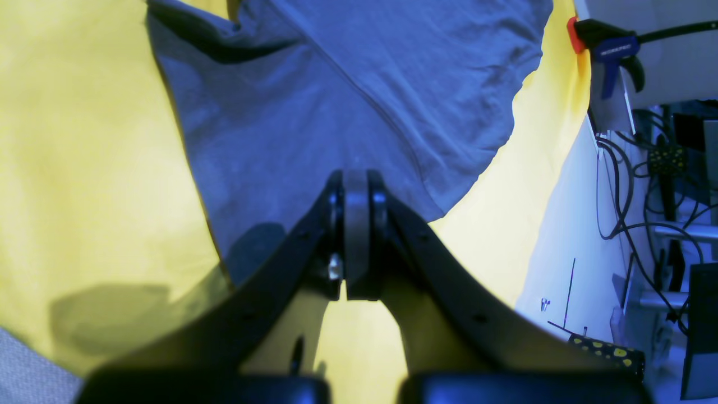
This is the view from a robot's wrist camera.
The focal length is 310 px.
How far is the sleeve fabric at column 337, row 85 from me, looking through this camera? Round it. approximately 22 cm
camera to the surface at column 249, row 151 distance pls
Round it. approximately 18 cm
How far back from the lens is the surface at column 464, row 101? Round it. approximately 32 cm
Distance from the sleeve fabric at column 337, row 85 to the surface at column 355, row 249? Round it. approximately 16 cm
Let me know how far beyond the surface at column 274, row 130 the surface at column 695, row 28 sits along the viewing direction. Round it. approximately 30 cm
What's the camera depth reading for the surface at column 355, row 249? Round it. approximately 9 cm
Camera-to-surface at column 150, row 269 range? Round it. approximately 15 cm
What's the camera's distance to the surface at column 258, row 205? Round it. approximately 19 cm
